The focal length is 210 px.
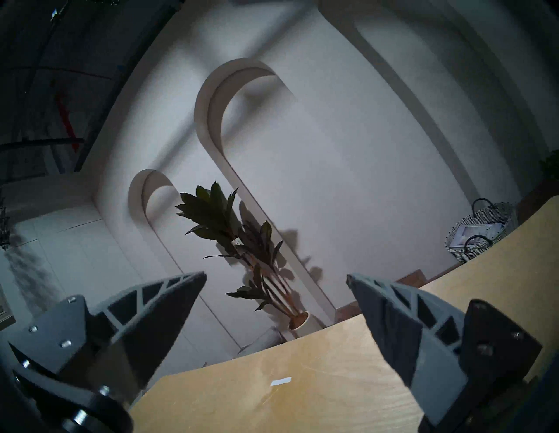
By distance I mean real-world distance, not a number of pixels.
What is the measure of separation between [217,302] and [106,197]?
5.857ft

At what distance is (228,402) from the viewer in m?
0.352

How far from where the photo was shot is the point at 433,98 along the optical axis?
1285mm

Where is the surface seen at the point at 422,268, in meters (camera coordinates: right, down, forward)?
(1.037, 0.373, 1.403)

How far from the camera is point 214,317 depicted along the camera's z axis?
2369 millimetres

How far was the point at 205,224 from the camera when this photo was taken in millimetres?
1550

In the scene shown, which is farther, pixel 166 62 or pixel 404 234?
pixel 166 62

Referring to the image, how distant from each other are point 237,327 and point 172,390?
6.315 feet

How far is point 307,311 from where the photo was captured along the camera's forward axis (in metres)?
1.706

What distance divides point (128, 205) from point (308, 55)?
7.405 ft

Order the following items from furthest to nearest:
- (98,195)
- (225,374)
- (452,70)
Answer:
(98,195) > (452,70) > (225,374)

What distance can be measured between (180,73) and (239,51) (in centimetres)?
57.9

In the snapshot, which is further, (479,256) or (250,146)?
(250,146)

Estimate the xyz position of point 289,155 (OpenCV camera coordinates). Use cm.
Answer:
(10.6, -49.1, 171.1)

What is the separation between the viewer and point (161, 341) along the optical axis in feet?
0.246

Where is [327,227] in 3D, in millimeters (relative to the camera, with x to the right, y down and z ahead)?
(423, 92, 1740)

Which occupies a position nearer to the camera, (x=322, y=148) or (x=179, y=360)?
(x=322, y=148)

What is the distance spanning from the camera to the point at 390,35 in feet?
4.165

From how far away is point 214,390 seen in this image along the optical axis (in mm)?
420

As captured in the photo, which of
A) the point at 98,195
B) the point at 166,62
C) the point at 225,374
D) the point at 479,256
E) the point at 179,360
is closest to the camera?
the point at 479,256

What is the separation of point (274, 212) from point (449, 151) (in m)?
1.420

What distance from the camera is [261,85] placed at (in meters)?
1.653

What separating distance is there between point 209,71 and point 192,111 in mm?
346
